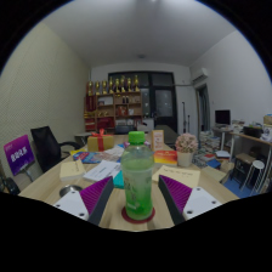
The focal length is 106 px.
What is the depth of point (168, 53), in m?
2.394
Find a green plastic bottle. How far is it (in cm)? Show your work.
Location: (139, 180)
Edges: (123, 175), (151, 175)
Apparent span = 151 - 123 = 28 px
True span ~ 4.5 cm
Depth = focal length * true span / apparent span = 106 * 4.5 / 28 = 17.0 cm
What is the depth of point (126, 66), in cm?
308.0
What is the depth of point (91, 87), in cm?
301.7
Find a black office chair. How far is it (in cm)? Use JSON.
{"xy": [51, 147], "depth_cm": 115.3}
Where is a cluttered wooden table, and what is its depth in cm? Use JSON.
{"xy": [55, 182], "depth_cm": 30.9}
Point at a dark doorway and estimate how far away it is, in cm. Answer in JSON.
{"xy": [161, 97], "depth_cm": 337.9}
